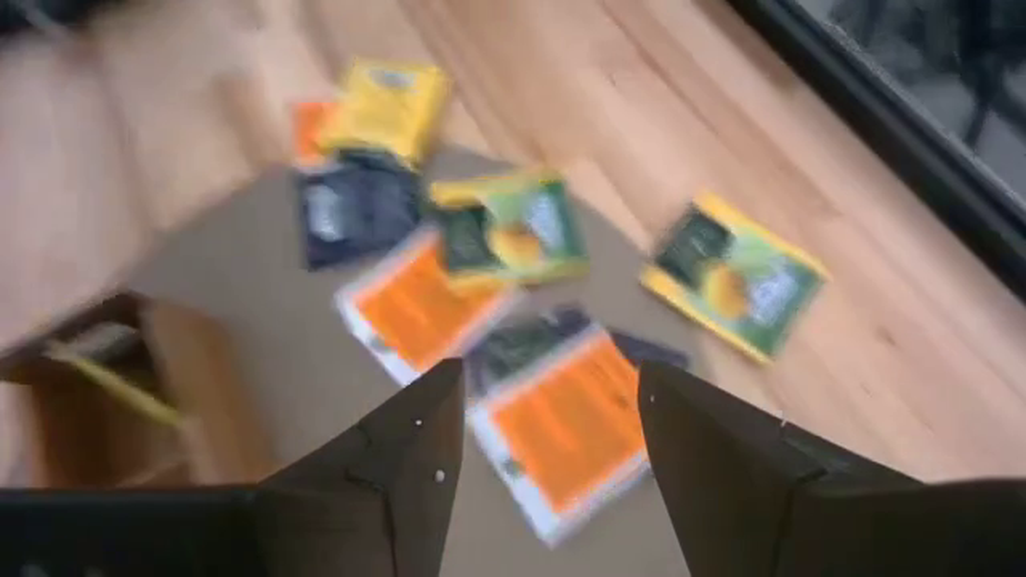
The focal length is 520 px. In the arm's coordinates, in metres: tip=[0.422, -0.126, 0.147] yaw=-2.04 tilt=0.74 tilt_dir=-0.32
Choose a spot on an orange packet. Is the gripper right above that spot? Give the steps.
Orange packet: at (560, 420)
Going straight down, the gripper lands at: (572, 439)
Gap right in the image ≈ -0.004 m
Gap up in the image ≈ 0.008 m
Image right, in the arm's axes = (cos(yaw), sin(yaw)) = (cos(-2.04), sin(-2.04)) = (-0.452, -0.892)
Image up, in the arm's axes = (-sin(yaw), cos(yaw)) = (0.892, -0.452)
Move = gap right × image right + gap up × image up = -0.004 × (-0.452, -0.892) + 0.008 × (0.892, -0.452) = (0.009, 0.000) m
Target = tip + move = (0.422, -0.126) + (0.009, 0.000) = (0.431, -0.126) m
Distance to move = √(0.009² + 0.000²) = 0.009 m
Lined up (within 0.02 m)? 0.009 < 0.02, so yes
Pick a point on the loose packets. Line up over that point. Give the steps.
Loose packets: at (552, 465)
Going straight down, the gripper lands at: (572, 439)
Gap right in the image ≈ -0.009 m
Gap up in the image ≈ -0.011 m
Image right, in the arm's axes = (cos(yaw), sin(yaw)) = (cos(-2.04), sin(-2.04)) = (-0.452, -0.892)
Image up, in the arm's axes = (-sin(yaw), cos(yaw)) = (0.892, -0.452)
Move = gap right × image right + gap up × image up = -0.009 × (-0.452, -0.892) + (-0.011) × (0.892, -0.452) = (-0.006, 0.013) m
Target = tip + move = (0.422, -0.126) + (-0.006, 0.013) = (0.416, -0.113) m
Distance to move = √((-0.006)² + 0.013²) = 0.014 m
Already lined up (within 0.02 m)? 0.014 < 0.02, so yes
